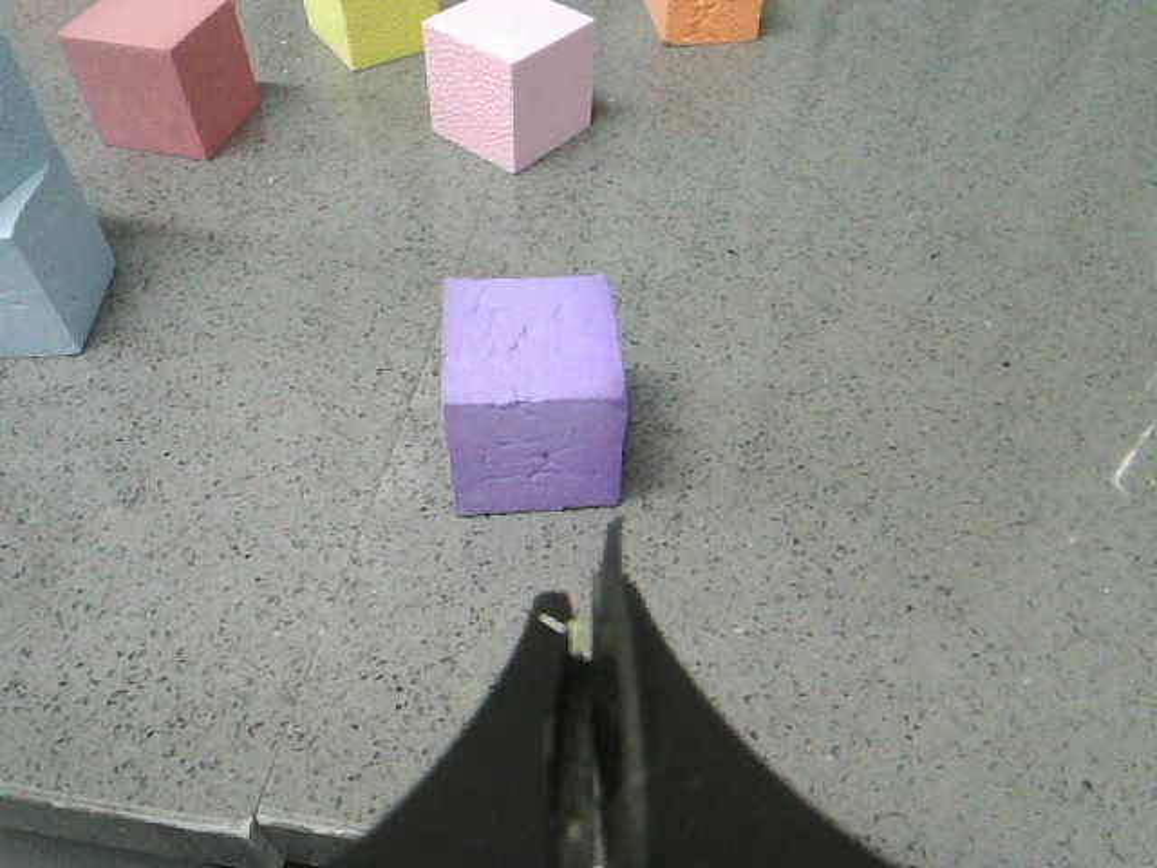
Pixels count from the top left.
Question: After turning the printed photo 180 degrees, which side of the blue block at x=58, y=263 is the purple cube at x=532, y=357 on, left or right?
Answer: left

Question: Reading this image like a line of Arabic text, which would you reach first, the blue block at x=58, y=263 or the purple cube at x=532, y=357?
Answer: the purple cube

